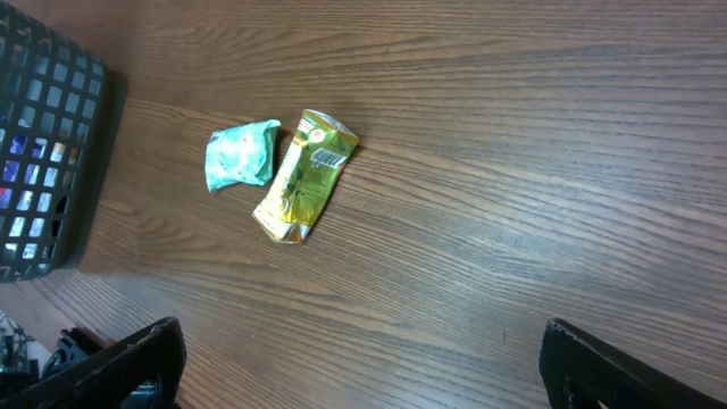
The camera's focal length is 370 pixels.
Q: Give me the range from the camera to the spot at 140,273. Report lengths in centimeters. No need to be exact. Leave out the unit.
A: 52
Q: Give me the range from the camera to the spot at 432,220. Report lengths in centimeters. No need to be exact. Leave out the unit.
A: 35
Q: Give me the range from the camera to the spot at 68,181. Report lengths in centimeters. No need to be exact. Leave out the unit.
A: 55
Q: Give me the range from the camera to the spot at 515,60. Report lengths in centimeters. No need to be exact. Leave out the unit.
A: 34
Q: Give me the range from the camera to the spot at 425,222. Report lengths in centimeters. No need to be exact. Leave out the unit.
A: 36
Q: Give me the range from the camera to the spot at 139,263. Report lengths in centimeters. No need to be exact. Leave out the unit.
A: 53
